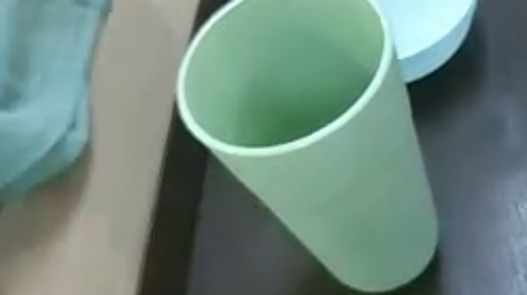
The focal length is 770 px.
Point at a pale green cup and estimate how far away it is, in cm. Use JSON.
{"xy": [292, 90], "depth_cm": 35.6}
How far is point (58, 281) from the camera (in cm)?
47.4
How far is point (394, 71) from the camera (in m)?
0.285
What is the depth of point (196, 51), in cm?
30.9
